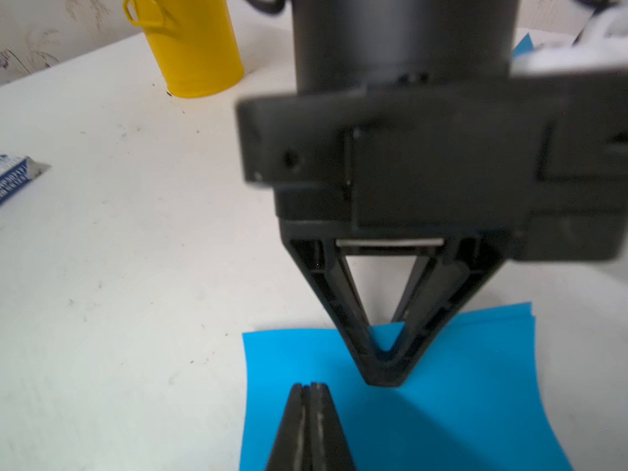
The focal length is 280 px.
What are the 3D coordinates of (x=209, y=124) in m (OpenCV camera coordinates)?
(-0.101, -0.100, 0.268)

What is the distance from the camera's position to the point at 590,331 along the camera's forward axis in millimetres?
130

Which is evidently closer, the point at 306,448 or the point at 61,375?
the point at 306,448

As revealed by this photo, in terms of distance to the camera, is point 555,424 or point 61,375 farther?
point 61,375

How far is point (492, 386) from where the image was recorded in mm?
118

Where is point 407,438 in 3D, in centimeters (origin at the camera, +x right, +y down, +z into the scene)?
(3.6, 7.4, 10.9)

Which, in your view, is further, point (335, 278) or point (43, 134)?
point (43, 134)

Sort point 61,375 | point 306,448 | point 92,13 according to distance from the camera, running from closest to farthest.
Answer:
point 306,448, point 61,375, point 92,13

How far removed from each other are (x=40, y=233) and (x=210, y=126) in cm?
15.4

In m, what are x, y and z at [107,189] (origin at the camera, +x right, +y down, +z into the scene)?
(-0.166, -0.035, 0.218)

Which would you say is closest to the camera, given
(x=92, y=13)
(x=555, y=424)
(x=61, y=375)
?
(x=555, y=424)

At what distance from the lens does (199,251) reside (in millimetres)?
173

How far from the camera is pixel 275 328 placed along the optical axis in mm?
140

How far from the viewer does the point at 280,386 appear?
124 millimetres

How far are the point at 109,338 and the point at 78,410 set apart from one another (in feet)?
0.102

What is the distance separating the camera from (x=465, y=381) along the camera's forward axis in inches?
4.70

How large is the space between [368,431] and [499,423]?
5.1cm

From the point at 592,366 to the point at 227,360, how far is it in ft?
0.522

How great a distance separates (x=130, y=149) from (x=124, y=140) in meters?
0.021

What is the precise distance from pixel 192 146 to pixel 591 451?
29.4cm

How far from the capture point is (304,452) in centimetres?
6.6

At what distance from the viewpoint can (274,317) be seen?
0.144m

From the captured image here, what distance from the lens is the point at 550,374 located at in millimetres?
121
